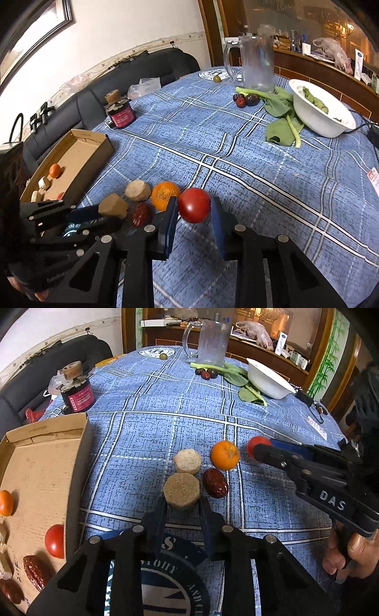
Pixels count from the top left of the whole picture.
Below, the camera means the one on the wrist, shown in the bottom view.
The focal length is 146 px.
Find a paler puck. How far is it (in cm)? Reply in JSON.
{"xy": [187, 461], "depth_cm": 14.6}
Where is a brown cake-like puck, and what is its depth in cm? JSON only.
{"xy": [181, 490], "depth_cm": 11.2}
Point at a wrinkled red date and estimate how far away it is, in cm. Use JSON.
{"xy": [215, 482], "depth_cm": 13.5}
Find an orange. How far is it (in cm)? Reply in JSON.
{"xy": [225, 455], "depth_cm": 14.6}
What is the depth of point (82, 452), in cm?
12.8
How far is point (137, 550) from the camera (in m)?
0.064
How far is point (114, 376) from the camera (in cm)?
26.3
